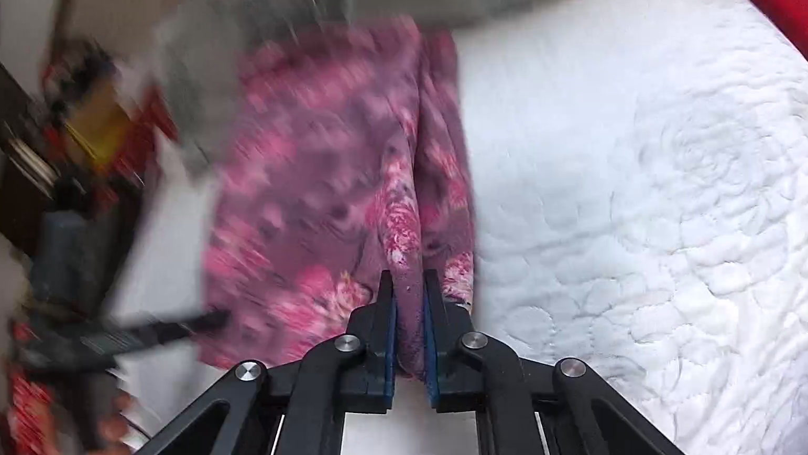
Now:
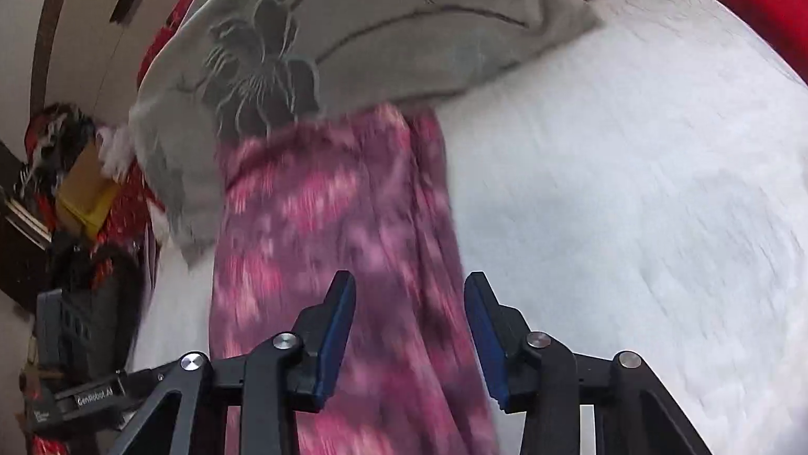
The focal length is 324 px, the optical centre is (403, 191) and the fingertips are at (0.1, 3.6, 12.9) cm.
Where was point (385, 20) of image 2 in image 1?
out of view
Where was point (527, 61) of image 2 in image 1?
[540, 1]
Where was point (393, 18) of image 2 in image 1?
out of view
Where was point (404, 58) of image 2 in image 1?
out of view
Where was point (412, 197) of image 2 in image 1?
[427, 88]
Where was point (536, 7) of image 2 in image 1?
out of view
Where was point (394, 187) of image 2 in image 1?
[408, 80]
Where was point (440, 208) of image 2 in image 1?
[450, 101]
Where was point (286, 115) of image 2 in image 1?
[312, 25]
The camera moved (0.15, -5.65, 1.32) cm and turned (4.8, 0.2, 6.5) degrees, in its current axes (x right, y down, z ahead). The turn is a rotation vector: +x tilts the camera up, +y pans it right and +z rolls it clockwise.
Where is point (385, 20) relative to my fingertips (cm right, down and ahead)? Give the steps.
Same point in image 1: out of view, so can't triangulate
Depth by eye ≈ 22.7 cm
Right of the camera ≈ -1.3 cm
Down from the camera ≈ -13.3 cm
Offset = (right, down, depth) − fingertips = (-1.3, -13.3, 22.7) − (0.1, 3.6, 12.9) = (-1.4, -16.9, 9.8) cm
Would the fingertips close on that exact spot? no
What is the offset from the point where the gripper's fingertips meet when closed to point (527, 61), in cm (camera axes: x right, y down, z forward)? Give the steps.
Same point in image 1: (540, 1)
Lens distortion: too large to triangulate
Depth by eye ≈ 24.0 cm
Right of the camera ≈ 10.4 cm
Down from the camera ≈ -10.9 cm
Offset = (right, down, depth) − fingertips = (10.4, -10.9, 24.0) − (0.1, 3.6, 12.9) = (10.3, -14.5, 11.1) cm
Would the fingertips close on that exact spot? no
